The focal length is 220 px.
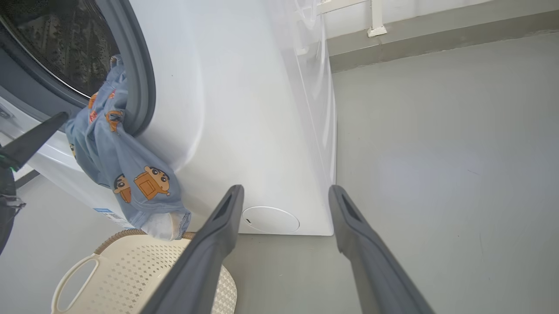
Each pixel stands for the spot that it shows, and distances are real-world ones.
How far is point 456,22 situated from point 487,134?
19.30 inches

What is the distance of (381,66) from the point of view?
756mm

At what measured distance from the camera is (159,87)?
0.24 metres

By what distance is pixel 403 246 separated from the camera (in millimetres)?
351

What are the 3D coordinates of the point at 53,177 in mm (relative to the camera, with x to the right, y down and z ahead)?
(-461, 47, 411)

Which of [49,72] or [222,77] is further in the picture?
[49,72]

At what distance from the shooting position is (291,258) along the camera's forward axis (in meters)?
0.40

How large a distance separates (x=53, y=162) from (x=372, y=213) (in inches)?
23.72

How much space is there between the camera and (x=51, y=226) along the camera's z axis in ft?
2.40

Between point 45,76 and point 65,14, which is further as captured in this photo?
point 65,14

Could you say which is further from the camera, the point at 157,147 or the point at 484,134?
the point at 484,134

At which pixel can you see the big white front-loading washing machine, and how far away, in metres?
(244, 108), 0.211 metres

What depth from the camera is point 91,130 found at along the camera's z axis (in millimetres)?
287

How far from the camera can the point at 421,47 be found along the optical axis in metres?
0.71

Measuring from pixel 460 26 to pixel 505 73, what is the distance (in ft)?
0.72

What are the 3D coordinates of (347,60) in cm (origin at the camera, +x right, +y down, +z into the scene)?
(25.6, -35.1, 78.6)

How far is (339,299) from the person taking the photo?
0.33 meters

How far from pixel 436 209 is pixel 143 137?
0.50 metres
